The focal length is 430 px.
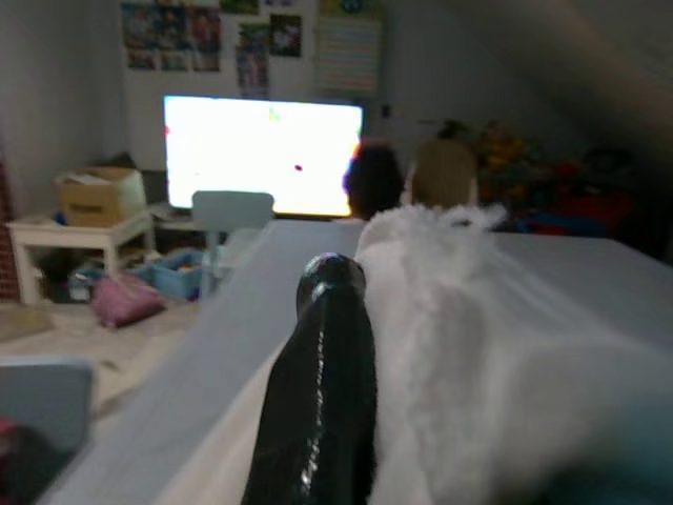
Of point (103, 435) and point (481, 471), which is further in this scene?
point (103, 435)

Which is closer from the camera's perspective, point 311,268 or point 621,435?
point 621,435

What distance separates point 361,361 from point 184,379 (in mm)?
333

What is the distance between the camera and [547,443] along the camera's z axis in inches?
2.70

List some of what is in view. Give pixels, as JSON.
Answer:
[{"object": "white fluffy garment", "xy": [473, 348]}]

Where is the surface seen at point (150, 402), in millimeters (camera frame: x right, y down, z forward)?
(-144, 115, 323)

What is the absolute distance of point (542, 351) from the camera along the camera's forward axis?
72 mm

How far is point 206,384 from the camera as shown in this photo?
0.35 m

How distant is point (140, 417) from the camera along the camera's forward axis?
307 millimetres

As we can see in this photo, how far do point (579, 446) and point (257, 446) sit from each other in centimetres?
5.1

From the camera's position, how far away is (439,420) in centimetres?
6.6

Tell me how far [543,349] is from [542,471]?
0.064ft

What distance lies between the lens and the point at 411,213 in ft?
0.32

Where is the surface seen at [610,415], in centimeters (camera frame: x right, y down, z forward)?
(4.2, 2.6, 6.7)

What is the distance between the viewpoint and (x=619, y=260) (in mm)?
856

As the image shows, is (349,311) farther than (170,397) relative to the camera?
No

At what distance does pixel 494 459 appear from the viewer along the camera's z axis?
68 millimetres
